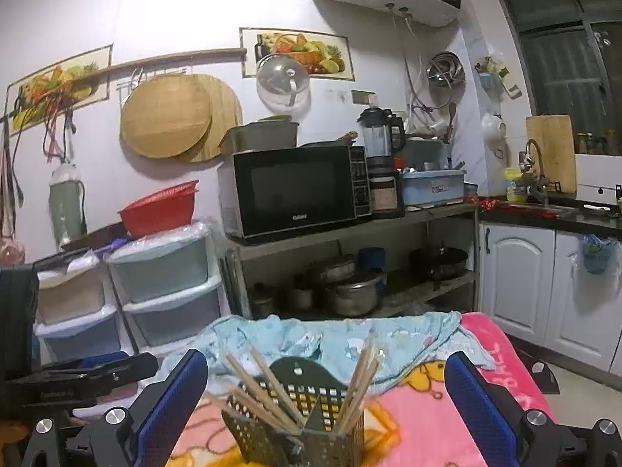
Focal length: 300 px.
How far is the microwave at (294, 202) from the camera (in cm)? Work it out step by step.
Physical span ~ 27.3 cm
Edge pixels: (289, 148), (298, 234)
Span in pixels = sqrt((298 - 289)**2 + (234 - 148)**2) = 86 px
Depth = focal length * physical span / span in pixels = 300 * 27.3 / 86 = 95.2 cm
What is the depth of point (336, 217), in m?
0.965
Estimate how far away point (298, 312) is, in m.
1.196
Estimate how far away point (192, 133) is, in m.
0.976
